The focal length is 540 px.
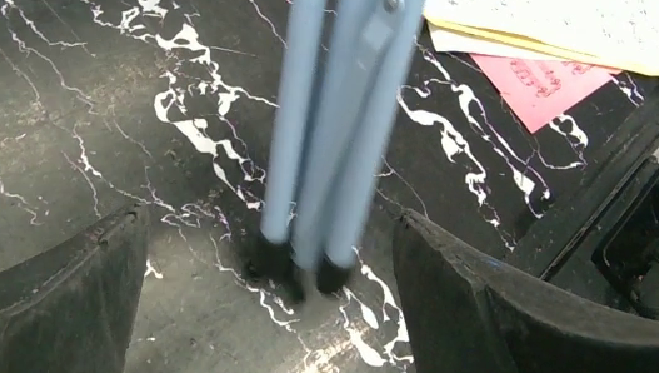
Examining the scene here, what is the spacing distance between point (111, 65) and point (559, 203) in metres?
0.33

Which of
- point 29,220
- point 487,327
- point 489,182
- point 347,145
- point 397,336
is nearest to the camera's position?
point 487,327

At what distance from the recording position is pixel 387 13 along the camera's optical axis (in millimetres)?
192

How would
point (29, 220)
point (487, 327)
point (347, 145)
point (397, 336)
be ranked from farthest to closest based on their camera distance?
1. point (397, 336)
2. point (29, 220)
3. point (347, 145)
4. point (487, 327)

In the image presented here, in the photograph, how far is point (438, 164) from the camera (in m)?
0.38

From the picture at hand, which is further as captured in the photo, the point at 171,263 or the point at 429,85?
the point at 429,85

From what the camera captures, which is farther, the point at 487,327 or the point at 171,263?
the point at 171,263

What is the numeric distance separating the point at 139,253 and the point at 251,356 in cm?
16.3

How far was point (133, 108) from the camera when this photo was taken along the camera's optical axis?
308 millimetres

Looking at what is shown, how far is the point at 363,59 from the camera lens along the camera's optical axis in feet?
0.67

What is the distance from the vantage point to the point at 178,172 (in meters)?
0.30

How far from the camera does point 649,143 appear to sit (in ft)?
1.58

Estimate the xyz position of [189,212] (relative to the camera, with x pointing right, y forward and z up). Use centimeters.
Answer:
(-7.9, 30.0, -1.4)

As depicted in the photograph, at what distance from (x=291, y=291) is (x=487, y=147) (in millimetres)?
188

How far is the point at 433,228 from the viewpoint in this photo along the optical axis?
0.13 m

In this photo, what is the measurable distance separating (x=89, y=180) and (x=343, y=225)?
0.462 feet

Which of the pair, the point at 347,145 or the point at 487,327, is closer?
the point at 487,327

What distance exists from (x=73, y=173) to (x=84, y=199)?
16 mm

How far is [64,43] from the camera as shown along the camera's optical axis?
305 mm

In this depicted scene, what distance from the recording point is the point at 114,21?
323mm

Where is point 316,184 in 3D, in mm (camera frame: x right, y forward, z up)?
(-6, 250, 1)

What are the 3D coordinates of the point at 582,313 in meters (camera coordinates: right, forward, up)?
(0.037, 0.084, -0.018)

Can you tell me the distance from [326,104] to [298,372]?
0.486 feet
